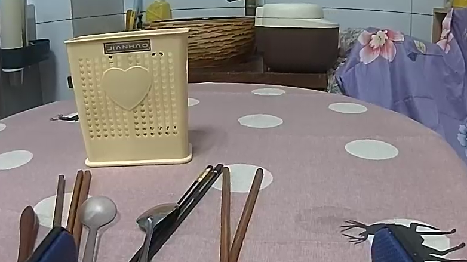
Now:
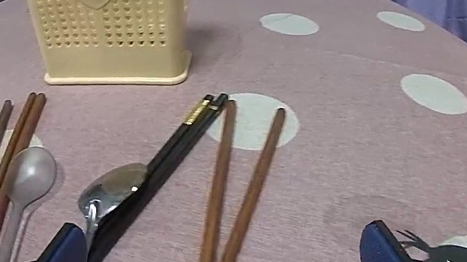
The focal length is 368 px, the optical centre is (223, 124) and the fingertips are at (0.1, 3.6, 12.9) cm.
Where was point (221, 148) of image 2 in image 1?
[223, 192]
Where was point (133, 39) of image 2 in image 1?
[154, 131]
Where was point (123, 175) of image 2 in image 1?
[160, 208]
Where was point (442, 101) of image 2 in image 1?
[377, 153]
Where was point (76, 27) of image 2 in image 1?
[113, 123]
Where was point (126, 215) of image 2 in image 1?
[168, 228]
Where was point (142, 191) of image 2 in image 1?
[176, 215]
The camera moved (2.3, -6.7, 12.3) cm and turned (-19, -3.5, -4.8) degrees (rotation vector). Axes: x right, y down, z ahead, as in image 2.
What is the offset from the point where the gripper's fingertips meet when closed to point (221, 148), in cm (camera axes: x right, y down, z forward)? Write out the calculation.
Same point in image 1: (223, 192)
Lens distortion: small
Corrected for the turn = (223, 192) rotated by (19, 3.5, 4.8) degrees = (245, 70)
Disparity in y = 70 - 148 = -78 px
Pixels from centre = 70 - 124 = -54 px
Depth = (focal length * move down - pixels from centre * move ahead) / disparity = (368 * (-6.7) - (-54) * 12.3) / (-78) = (-2465.6 - (-664.2)) / (-78) = -1801.4 / (-78) = 23.1 cm
Right of the camera = (x - centre x) * depth / focal length = (221 - 223) * 23.1 / 368 = -0.1 cm
Down from the camera = (y - centre y) * depth / focal length = (148 - 124) * 23.1 / 368 = 1.5 cm
Offset = (right, down, depth) - fingertips = (-0.1, 1.5, 23.1) - (0.1, 3.6, 12.9) = (-0.2, -2.1, 10.2) cm
If I closed now, would that point be between the fingertips? no
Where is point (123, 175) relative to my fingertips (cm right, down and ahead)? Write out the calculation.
Same point in image 1: (160, 208)
Lens distortion: small
Corrected for the turn = (160, 208) rotated by (19, 3.5, 4.8) degrees = (182, 80)
Disparity in y = 80 - 175 = -95 px
Pixels from centre = 80 - 124 = -44 px
Depth = (focal length * move down - pixels from centre * move ahead) / disparity = (368 * (-6.7) - (-44) * 12.3) / (-95) = (-2465.6 - (-541.2)) / (-95) = -1924.4 / (-95) = 20.3 cm
Right of the camera ≈ -5.7 cm
Down from the camera ≈ 2.9 cm
Offset = (right, down, depth) - fingertips = (-5.7, 2.9, 20.3) - (0.1, 3.6, 12.9) = (-5.8, -0.7, 7.4) cm
If I closed now, would that point be between the fingertips? no
